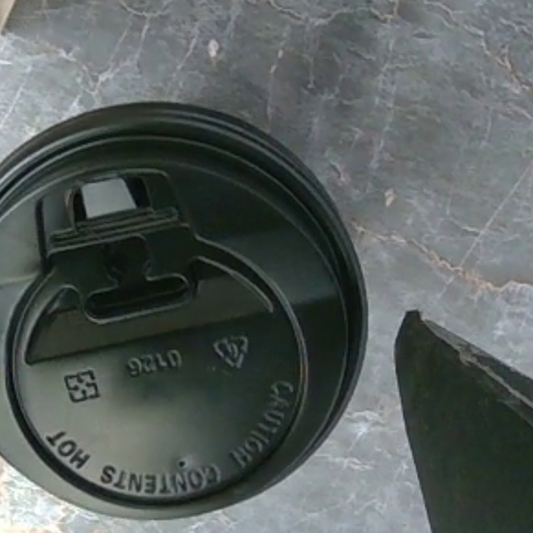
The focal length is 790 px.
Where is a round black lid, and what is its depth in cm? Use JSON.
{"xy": [154, 308], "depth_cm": 14.7}
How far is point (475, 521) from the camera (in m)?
0.110
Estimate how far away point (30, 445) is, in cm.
15.4
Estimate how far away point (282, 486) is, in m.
0.283
